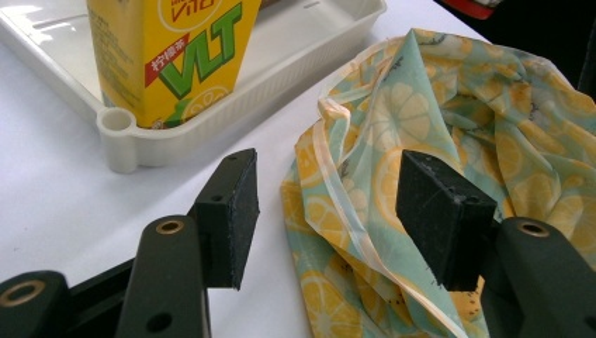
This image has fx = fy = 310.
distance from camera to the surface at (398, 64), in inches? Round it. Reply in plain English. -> I'd estimate 7 inches.
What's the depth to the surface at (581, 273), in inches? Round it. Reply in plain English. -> That's 2 inches.
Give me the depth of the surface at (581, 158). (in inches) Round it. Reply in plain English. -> The depth is 10 inches.
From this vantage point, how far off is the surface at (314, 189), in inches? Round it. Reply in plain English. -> Depth: 6 inches.
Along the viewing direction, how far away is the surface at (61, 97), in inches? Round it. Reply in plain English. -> Depth: 7 inches.
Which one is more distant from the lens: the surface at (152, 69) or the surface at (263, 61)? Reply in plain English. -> The surface at (263, 61) is farther.
